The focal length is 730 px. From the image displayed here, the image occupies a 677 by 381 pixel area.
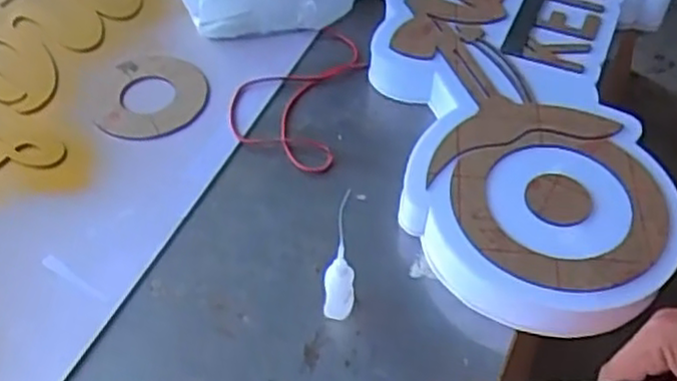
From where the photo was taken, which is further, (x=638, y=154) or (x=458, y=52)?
(x=458, y=52)

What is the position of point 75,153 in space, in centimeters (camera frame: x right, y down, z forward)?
(-34.0, -4.7, 93.8)

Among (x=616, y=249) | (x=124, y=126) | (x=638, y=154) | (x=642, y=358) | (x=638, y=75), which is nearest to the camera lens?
(x=642, y=358)

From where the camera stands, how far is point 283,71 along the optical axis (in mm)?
1053

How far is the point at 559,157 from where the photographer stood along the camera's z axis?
86.1cm

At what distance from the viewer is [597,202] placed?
32.46 inches

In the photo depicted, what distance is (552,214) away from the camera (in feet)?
2.65

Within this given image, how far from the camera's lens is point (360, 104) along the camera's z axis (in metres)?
1.01

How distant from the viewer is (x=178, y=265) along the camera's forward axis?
0.83m

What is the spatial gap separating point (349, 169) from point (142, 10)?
1.450 ft

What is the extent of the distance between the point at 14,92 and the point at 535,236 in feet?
2.35

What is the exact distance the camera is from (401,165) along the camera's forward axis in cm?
94.1

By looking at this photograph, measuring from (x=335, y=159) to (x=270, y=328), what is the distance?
0.814 feet

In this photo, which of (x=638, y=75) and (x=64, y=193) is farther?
(x=638, y=75)

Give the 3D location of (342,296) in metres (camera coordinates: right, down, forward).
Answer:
(0.004, 0.112, 0.769)

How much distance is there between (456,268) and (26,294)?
1.547 ft

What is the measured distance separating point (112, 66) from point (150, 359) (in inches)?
18.35

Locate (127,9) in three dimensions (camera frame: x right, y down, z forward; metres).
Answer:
(-0.321, -0.275, 1.105)

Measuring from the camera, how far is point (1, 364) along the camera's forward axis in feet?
2.45

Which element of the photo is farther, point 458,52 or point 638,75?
point 638,75

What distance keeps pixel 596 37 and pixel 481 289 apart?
1.506ft

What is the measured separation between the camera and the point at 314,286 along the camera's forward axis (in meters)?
0.81

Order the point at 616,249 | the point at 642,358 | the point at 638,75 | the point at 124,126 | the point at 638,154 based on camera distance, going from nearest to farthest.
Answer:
the point at 642,358 → the point at 616,249 → the point at 638,154 → the point at 124,126 → the point at 638,75
